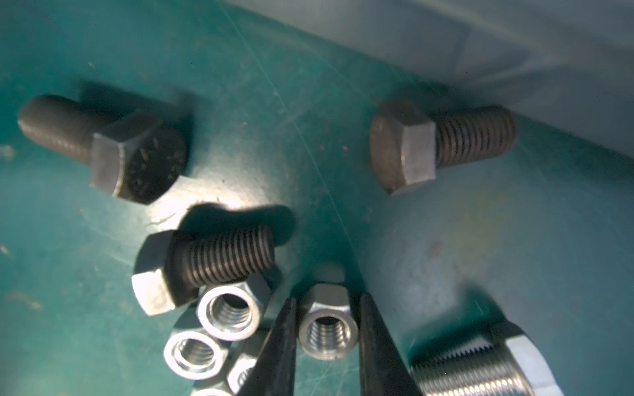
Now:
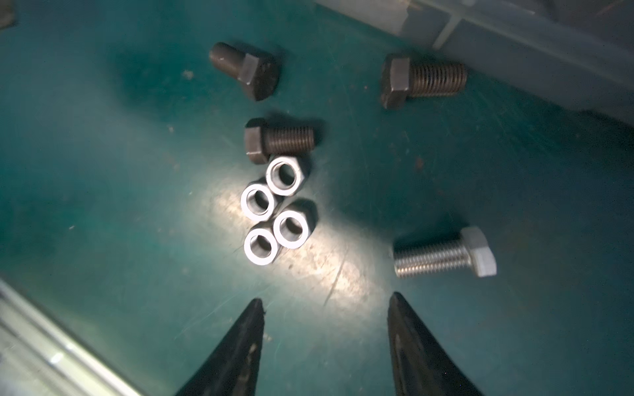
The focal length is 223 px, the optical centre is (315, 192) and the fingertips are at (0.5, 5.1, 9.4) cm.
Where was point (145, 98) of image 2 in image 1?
out of view
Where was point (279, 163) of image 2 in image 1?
[216, 296]
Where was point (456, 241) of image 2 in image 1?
[495, 353]
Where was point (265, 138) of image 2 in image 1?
[180, 268]
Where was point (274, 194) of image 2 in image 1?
[218, 339]
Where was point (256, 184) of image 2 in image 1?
[184, 331]
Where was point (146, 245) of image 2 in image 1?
out of view
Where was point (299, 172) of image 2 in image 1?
[253, 299]
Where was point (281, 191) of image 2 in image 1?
[230, 334]
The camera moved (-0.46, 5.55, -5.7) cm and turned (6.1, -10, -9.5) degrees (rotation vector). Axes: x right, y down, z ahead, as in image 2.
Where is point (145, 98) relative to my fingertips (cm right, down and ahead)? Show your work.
Match in image 1: out of view, so can't triangulate
Depth ≈ 16.4 cm
Right of the camera ≈ -12.5 cm
Down from the camera ≈ -6.4 cm
From the fingertips = (right, down, depth) - fingertips = (-12.5, -6.4, 16.4) - (0.5, 5.1, 9.4) = (-13.0, -11.5, 7.0) cm
Is that point where the fingertips would close? no
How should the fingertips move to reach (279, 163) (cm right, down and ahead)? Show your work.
Match in image 1: (216, 296)
Lens distortion: small
Corrected for the turn = (216, 296) rotated by (-6.1, 10, 9.5) degrees = (239, 303)
Disparity in y = 303 - 163 = 140 px
Pixels from centre = 303 - 192 = 111 px
Depth = (focal length · move down - pixels from centre · move ahead) / disparity = (223 · 5.55 - 111 · (-5.7)) / 140 = (1237.65 - (-632.7)) / 140 = 1870.35 / 140 = 13.4 cm
Right of the camera = (x - centre x) · depth / focal length = (279 - 315) · 13.4 / 223 = -2.2 cm
Down from the camera = (y - centre y) · depth / focal length = (163 - 192) · 13.4 / 223 = -1.7 cm
From the fingertips = (right, down, depth) - fingertips = (-2.2, -1.7, 13.4) - (0.5, 5.1, 9.4) = (-2.7, -6.8, 4.0) cm
Is that point where the fingertips would close? no
